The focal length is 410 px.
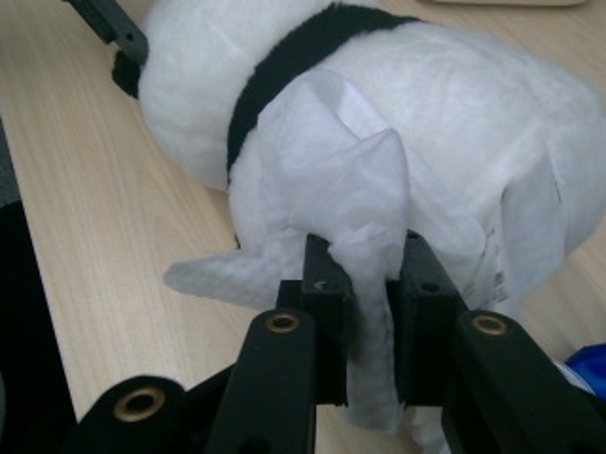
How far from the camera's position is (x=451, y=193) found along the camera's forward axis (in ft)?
0.332

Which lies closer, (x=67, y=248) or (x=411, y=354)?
(x=411, y=354)

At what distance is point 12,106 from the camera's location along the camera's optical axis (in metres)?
0.290

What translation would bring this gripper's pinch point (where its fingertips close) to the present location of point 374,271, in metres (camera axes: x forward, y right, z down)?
(-0.027, 0.001, 0.003)

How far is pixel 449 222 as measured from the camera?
10.0cm

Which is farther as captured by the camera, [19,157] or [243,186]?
[19,157]

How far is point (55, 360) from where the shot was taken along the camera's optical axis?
337mm

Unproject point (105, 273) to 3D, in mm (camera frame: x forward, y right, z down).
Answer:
(231, -109, 26)

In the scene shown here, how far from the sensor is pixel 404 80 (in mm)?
124

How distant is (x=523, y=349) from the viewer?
6.1cm

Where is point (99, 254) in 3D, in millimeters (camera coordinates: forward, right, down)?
(236, -114, 15)

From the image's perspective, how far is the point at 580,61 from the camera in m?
0.307

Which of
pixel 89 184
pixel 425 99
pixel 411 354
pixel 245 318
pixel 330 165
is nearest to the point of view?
pixel 411 354

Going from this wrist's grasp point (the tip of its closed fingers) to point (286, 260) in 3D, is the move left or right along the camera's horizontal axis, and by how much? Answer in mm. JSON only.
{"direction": "left", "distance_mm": 18}

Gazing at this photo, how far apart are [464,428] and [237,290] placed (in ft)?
0.271

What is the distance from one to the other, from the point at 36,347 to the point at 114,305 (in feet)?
0.557

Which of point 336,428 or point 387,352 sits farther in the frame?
point 336,428

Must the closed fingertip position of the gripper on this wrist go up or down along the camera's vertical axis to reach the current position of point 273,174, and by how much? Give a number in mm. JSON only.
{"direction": "up", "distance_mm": 22}

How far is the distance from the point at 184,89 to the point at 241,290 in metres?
0.096

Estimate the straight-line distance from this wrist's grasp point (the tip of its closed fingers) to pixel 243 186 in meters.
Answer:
0.054

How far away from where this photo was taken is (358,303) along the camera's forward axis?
8.4cm

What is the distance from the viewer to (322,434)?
0.191 meters

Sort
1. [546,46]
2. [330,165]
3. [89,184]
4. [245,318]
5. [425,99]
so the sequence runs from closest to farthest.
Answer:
1. [330,165]
2. [425,99]
3. [245,318]
4. [89,184]
5. [546,46]

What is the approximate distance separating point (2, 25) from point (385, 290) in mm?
390

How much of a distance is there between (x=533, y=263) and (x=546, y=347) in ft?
0.405

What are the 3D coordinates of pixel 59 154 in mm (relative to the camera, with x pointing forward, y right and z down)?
(270, -156, -47)

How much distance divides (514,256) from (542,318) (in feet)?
0.438
